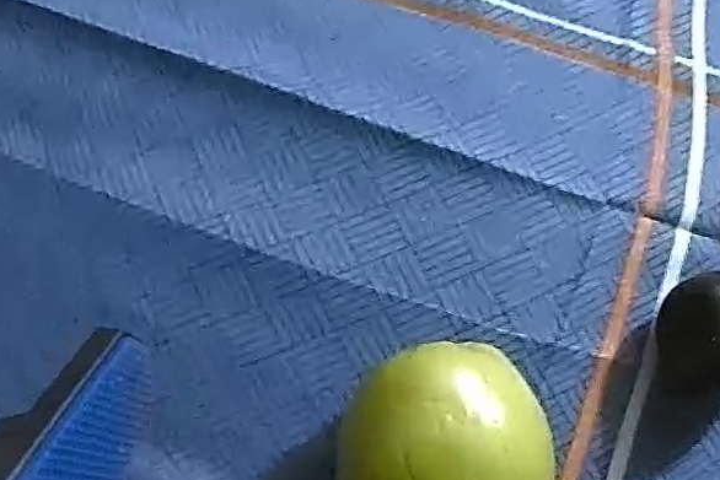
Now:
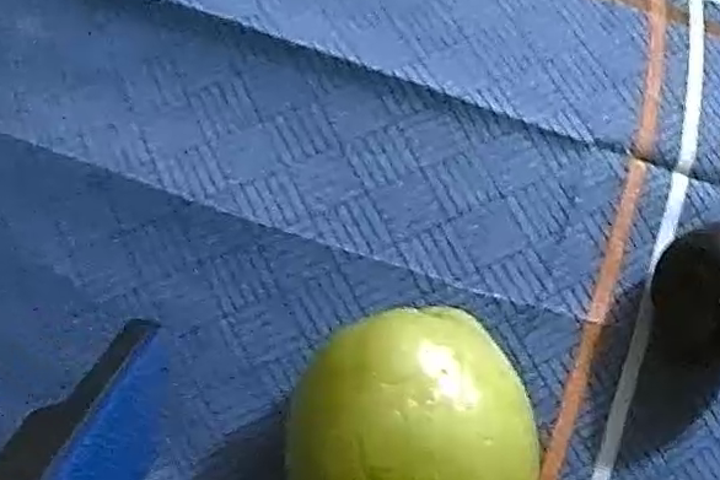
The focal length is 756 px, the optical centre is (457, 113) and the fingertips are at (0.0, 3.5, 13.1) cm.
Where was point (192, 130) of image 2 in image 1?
[255, 188]
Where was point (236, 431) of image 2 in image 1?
[291, 449]
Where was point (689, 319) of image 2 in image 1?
[684, 357]
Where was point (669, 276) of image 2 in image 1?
[671, 319]
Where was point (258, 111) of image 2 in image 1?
[314, 172]
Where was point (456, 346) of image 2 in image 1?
[487, 374]
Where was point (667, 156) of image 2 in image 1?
[671, 214]
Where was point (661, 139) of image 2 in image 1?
[666, 199]
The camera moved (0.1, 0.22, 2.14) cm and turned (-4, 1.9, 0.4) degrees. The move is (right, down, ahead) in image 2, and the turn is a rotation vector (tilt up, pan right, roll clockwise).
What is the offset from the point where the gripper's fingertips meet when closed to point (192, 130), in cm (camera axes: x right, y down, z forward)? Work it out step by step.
Match in image 1: (255, 188)
Lens distortion: too large to triangulate
Depth by eye: about 13.3 cm
Right of the camera: about -4.9 cm
Down from the camera: about 0.3 cm
Offset = (right, down, depth) - fingertips = (-4.9, 0.3, 13.3) - (0.0, 3.5, 13.1) = (-4.9, -3.2, 0.2) cm
Between the fingers? no
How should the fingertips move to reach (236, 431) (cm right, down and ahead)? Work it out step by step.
Match in image 1: (291, 449)
Lens distortion: too large to triangulate
Depth by eye: about 11.7 cm
Right of the camera: about -3.8 cm
Down from the camera: about 5.4 cm
Offset = (right, down, depth) - fingertips = (-3.8, 5.4, 11.7) - (0.0, 3.5, 13.1) = (-3.8, 1.9, -1.4) cm
Between the fingers? maybe
